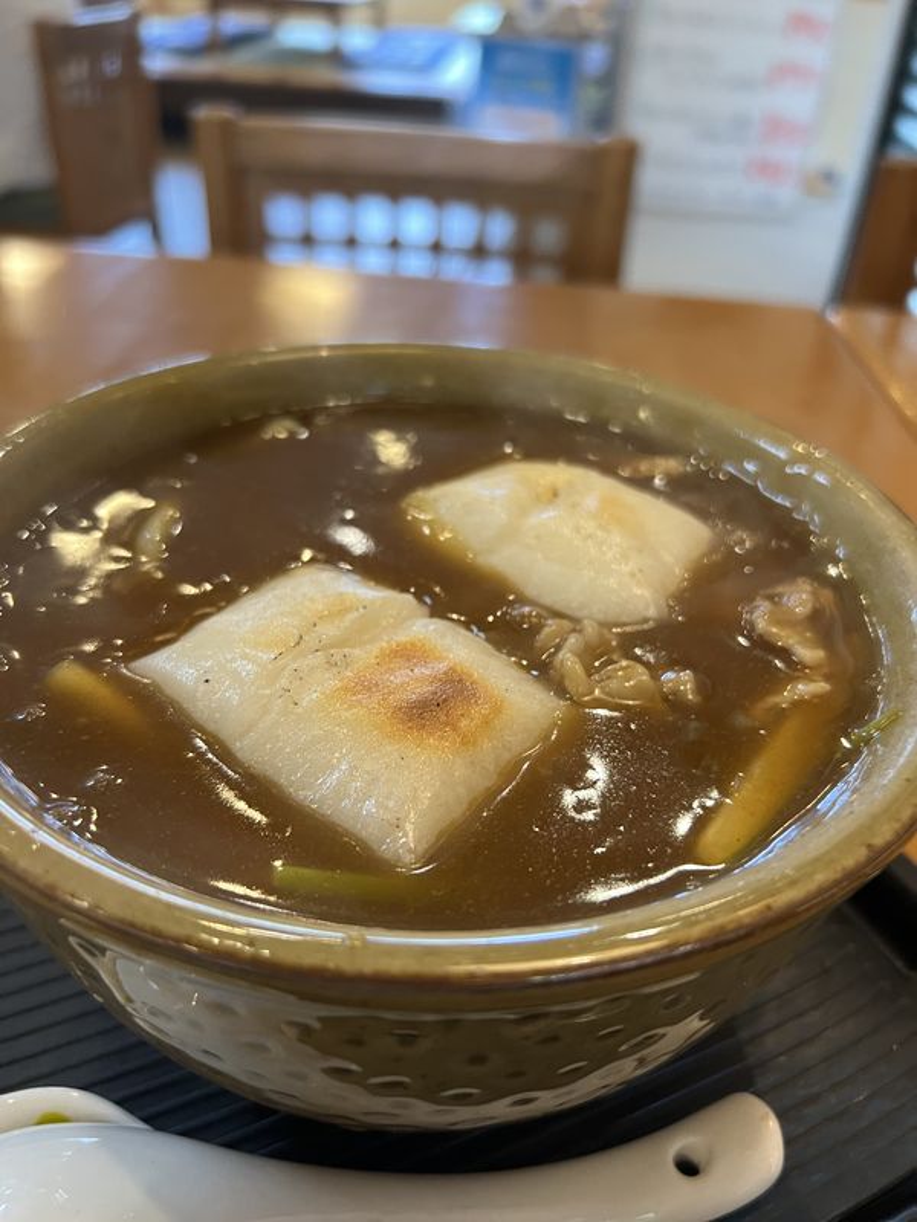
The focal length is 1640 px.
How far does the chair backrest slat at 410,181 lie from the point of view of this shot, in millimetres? approx. 1534mm
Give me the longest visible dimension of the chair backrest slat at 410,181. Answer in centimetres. approx. 40.0cm
